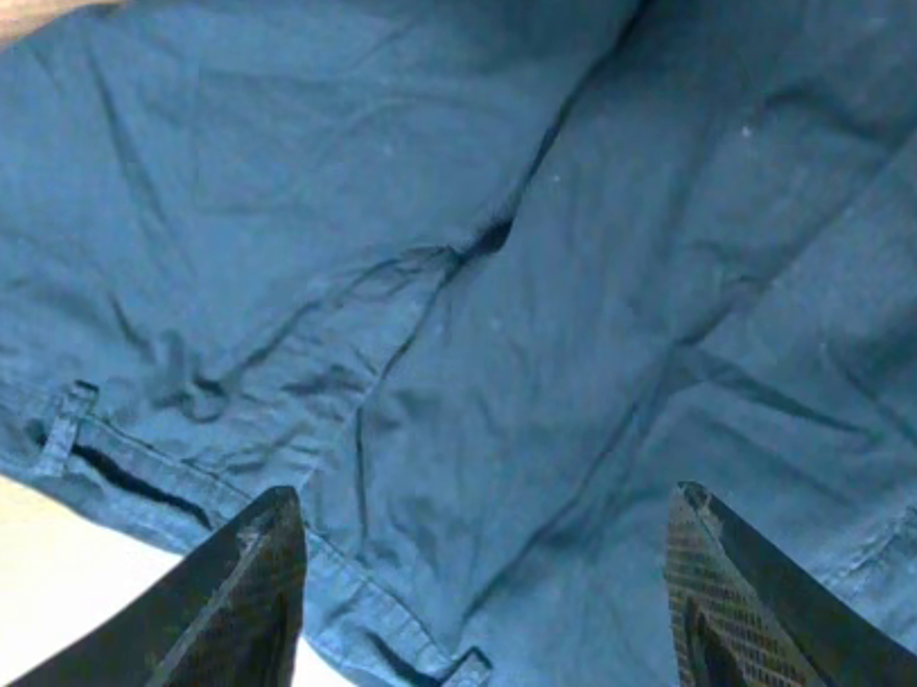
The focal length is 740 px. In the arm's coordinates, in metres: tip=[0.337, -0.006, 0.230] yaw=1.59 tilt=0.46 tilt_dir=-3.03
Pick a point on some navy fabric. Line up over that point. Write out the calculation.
Navy fabric: at (556, 193)
Where the gripper would land: (507, 370)
Offset right in the image ≈ 0.022 m
Offset up in the image ≈ 0.081 m
Image right, in the arm's axes = (cos(yaw), sin(yaw)) = (cos(1.59), sin(1.59)) = (-0.019, 1.000)
Image up, in the arm's axes = (-sin(yaw), cos(yaw)) = (-1.000, -0.019)
Move = offset right * image right + offset up * image up = 0.022 * (-0.019, 1.000) + 0.081 * (-1.000, -0.019) = (-0.081, 0.020) m
New position = tip + move = (0.337, -0.006) + (-0.081, 0.020) = (0.256, 0.014) m
Distance to move = sqrt((-0.081)^2 + 0.020^2) = 0.083 m
Lined up to begin with (within 0.02 m)? 0.083 >= 0.02, so no
